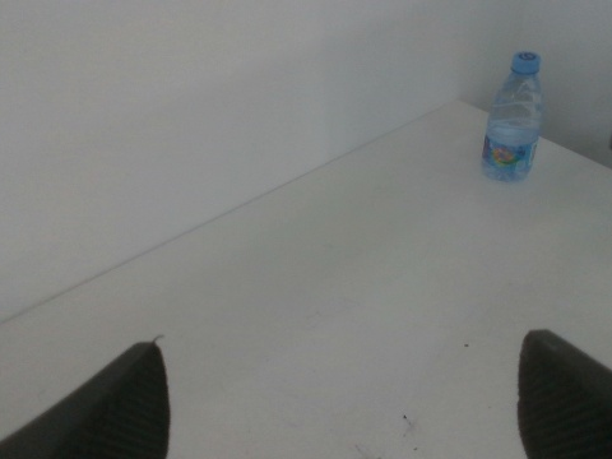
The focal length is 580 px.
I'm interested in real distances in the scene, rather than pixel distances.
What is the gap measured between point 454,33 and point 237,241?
1.472 ft

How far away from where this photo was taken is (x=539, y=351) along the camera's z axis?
4.17 inches

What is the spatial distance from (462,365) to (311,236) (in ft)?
0.825

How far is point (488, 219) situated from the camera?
2.297 feet

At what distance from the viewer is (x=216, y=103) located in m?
0.670

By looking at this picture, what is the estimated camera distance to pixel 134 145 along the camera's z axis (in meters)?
0.636

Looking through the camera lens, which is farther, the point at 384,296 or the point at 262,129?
the point at 262,129

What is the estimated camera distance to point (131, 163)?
25.40 inches

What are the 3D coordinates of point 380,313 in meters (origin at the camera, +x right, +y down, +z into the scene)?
(0.079, 0.089, 0.611)

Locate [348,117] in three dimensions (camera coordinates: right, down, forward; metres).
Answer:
(0.060, -0.157, 0.810)

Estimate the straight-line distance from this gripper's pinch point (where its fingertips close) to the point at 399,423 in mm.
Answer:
425

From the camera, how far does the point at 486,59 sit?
92.7cm

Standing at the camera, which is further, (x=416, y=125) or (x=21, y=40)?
(x=416, y=125)

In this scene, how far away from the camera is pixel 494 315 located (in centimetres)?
59.0

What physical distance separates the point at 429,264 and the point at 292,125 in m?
0.257

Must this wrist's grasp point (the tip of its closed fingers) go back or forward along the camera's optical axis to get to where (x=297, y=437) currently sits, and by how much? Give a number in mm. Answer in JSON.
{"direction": "forward", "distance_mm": 394}

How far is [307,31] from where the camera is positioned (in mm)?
692

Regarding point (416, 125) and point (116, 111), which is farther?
point (416, 125)

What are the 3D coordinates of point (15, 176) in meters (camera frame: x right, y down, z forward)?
(-0.282, -0.052, 0.574)

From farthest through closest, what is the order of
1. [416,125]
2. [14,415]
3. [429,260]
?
[416,125] → [429,260] → [14,415]

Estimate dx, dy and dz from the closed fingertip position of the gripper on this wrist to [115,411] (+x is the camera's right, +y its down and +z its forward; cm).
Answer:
(-3.8, -0.2, -2.5)

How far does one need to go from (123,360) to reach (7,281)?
0.595 meters

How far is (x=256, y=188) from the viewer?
2.552ft

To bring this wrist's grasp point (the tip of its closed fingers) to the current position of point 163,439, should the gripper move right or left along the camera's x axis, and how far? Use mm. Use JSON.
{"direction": "left", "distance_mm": 36}

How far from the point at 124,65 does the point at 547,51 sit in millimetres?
661

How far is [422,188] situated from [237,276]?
10.75 inches

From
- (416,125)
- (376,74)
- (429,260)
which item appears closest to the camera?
(429,260)
